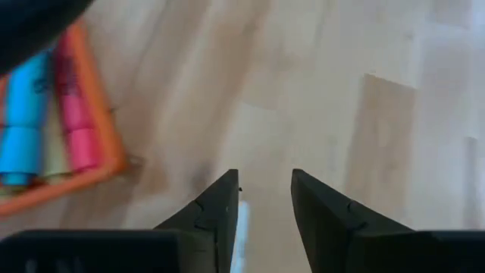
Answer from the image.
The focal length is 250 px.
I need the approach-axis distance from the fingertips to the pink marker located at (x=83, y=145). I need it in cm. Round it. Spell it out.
three centimetres

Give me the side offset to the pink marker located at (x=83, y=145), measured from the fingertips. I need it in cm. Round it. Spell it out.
left by ten centimetres

